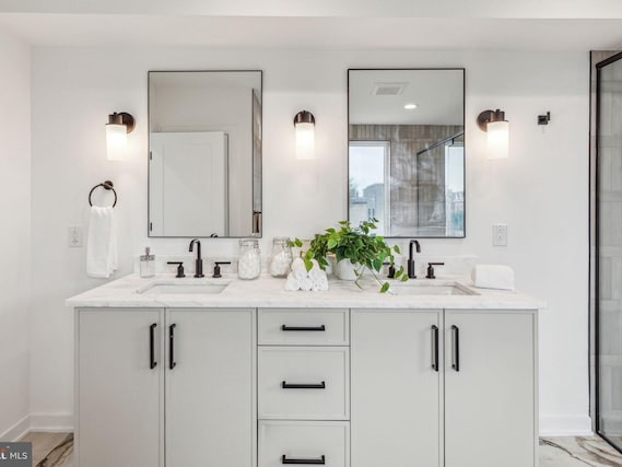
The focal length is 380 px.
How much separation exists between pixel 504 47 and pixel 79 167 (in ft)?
8.22

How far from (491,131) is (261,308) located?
5.13 ft

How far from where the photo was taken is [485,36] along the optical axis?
2018mm

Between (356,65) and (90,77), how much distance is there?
153 cm

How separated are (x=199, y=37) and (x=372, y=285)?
1.58 metres

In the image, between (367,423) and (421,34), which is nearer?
(367,423)

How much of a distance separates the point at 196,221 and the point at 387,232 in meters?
1.10

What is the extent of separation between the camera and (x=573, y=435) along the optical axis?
2174 millimetres

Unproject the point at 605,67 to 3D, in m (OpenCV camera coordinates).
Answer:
(1.62, -0.92, 2.14)

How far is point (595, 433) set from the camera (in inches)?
85.6

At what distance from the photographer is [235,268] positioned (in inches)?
86.3

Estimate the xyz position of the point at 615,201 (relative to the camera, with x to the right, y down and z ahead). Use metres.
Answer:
(1.65, -0.17, 2.09)

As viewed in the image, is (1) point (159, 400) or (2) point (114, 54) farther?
(2) point (114, 54)

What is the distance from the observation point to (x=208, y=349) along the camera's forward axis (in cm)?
160

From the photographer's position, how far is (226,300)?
158 cm

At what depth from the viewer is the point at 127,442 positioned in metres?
1.60

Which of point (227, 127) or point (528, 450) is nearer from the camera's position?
point (528, 450)

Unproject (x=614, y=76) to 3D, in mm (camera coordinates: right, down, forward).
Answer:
(1644, -852, 2094)

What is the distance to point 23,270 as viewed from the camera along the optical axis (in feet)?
6.94

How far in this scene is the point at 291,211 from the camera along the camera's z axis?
2.21m

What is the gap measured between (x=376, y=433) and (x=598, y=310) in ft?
4.93
